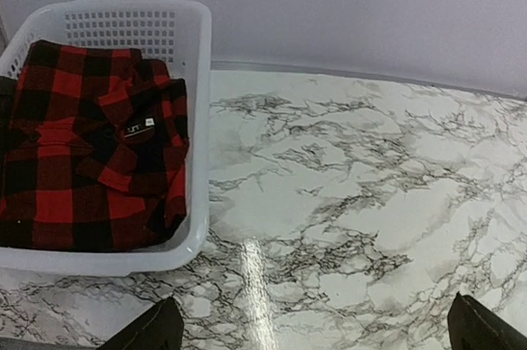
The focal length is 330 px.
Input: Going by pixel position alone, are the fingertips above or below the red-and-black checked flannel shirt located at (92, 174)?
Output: below
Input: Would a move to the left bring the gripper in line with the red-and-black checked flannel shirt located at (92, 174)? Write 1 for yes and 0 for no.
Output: 1
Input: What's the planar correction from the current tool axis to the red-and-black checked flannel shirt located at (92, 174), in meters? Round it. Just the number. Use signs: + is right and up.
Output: [-0.22, -0.04]
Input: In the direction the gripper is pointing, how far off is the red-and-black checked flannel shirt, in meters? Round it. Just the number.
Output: 0.17
